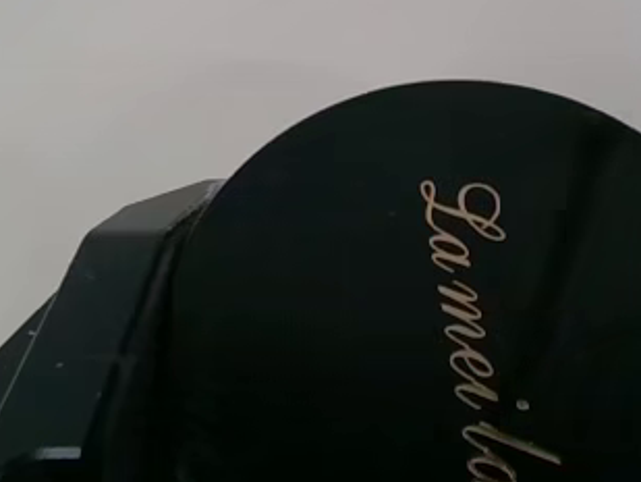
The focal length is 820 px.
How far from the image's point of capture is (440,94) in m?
0.077

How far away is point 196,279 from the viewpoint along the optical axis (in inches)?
2.77

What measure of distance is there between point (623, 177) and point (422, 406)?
0.027 meters

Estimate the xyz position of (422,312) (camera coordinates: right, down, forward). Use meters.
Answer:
(0.008, 0.006, 0.069)

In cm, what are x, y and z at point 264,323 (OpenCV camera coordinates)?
(-0.5, 0.7, 6.9)

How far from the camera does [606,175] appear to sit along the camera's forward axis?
0.236 feet

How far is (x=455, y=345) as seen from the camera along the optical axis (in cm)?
6.8

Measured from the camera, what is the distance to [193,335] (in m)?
0.069

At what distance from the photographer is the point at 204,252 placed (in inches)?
2.80

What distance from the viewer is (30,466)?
5.9cm

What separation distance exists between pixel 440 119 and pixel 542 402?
27 mm

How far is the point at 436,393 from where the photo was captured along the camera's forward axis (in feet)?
0.219

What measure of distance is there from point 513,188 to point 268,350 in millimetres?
25

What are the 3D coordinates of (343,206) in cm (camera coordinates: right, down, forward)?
(0.2, -0.3, 7.2)

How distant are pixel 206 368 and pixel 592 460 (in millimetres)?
31

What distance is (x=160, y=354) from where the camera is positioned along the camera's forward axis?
0.231ft
